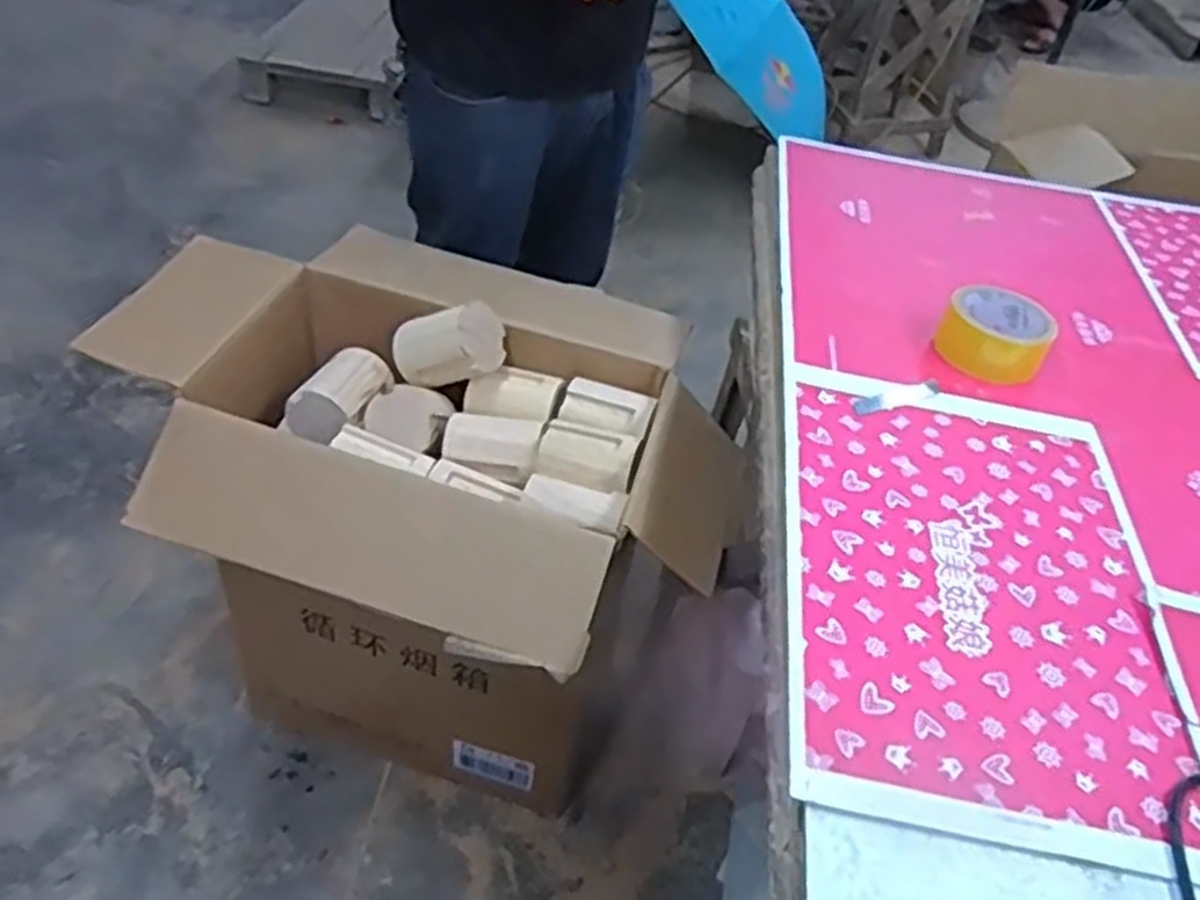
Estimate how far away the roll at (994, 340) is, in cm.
87.2
